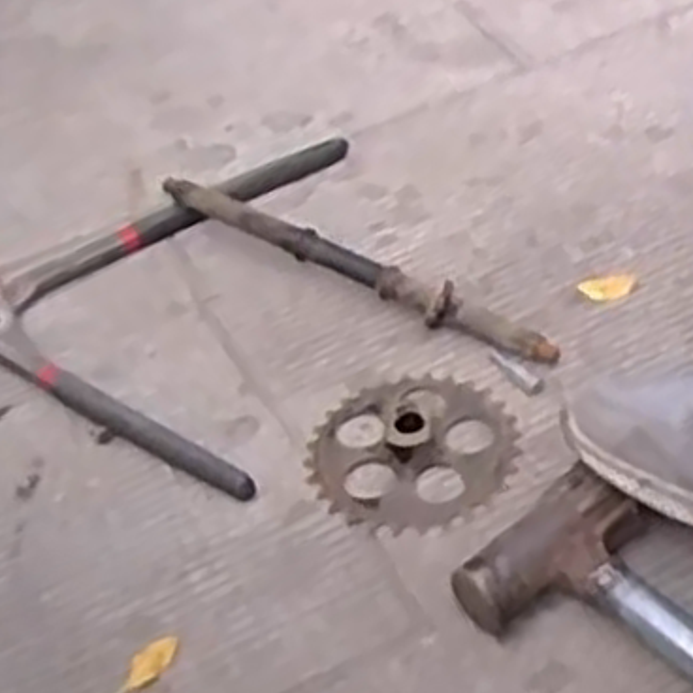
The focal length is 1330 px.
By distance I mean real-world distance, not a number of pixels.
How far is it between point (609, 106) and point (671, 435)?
37.8 centimetres

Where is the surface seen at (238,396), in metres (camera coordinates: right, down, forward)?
(-0.060, 0.028, 0.754)

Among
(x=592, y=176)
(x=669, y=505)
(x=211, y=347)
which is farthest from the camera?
(x=592, y=176)

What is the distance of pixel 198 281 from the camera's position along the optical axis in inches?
32.20

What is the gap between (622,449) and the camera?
60.0 cm

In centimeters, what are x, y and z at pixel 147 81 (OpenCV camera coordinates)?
(-14.5, -19.4, 101.1)

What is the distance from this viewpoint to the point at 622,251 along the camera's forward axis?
799mm

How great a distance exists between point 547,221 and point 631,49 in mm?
218

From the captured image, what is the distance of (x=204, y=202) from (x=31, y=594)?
0.299 m

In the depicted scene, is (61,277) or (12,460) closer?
(12,460)

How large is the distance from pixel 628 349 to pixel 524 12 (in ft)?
1.298

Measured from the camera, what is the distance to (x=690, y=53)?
0.946m

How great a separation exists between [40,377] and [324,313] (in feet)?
0.546

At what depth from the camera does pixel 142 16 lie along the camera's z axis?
3.472 feet

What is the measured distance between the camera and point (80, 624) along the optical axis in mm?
649

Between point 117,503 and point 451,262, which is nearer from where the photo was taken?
point 117,503

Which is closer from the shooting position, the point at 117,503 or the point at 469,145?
the point at 117,503

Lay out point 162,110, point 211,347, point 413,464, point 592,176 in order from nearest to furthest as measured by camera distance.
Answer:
point 413,464 < point 211,347 < point 592,176 < point 162,110

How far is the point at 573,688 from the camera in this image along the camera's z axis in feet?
1.903

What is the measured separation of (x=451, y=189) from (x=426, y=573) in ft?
1.030

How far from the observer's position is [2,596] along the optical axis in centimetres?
66.7

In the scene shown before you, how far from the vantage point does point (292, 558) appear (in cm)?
66.0

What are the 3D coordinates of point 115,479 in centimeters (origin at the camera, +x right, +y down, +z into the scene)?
(-12.1, 7.1, 71.4)
